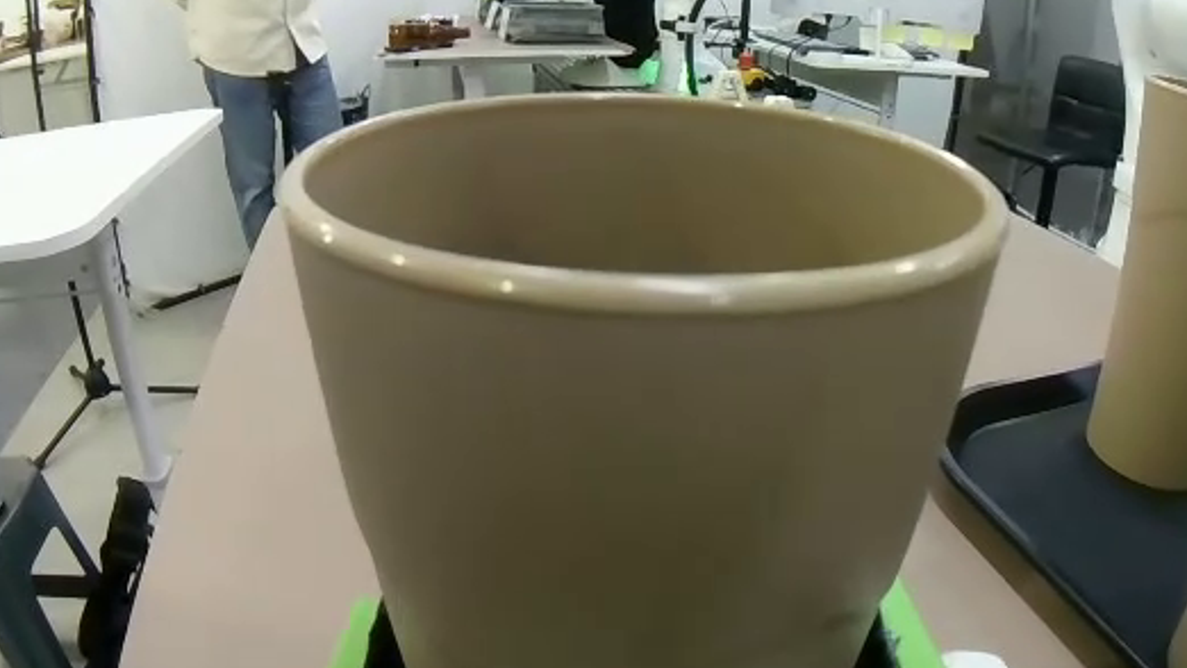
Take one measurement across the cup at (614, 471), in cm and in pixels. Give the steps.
Real size ~ 5.8 cm
Opposite edges: (342, 471), (933, 471)
Size in the image = 933 - 342 = 591 px
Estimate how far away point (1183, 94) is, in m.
0.238
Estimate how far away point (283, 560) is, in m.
0.246
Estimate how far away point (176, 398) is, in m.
1.946
